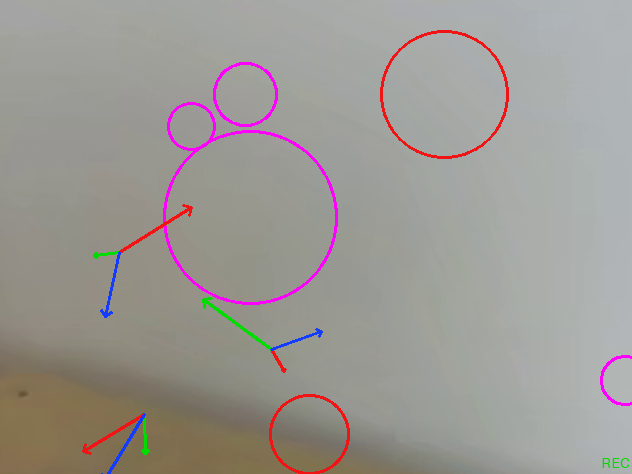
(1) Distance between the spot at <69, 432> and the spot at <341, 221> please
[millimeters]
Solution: About 240 mm apart.
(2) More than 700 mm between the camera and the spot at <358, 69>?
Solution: no
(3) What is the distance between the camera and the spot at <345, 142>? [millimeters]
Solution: 516 mm or so.
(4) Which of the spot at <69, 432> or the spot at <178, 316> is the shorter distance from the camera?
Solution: That's the spot at <69, 432>.
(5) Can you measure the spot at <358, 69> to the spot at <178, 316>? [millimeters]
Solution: They're about 229 mm apart.
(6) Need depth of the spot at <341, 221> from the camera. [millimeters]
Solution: The depth is 528 mm.
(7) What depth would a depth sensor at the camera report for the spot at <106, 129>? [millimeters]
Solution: The depth is 535 mm.
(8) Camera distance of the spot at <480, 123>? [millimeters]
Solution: 501 mm or so.
